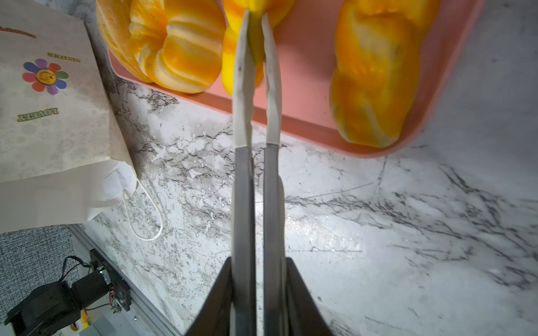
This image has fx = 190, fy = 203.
<question>To drag the yellow pastry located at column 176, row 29 away from the centre of the photo, which way should it be pulled, left or right?
Options: right | left</question>
<answer>left</answer>
<question>Suppose two copies of the yellow pastry slid sideways at the same speed in opposite directions. Which way, left or right, is the one that exits the photo first going?
Options: right | left</question>
<answer>left</answer>
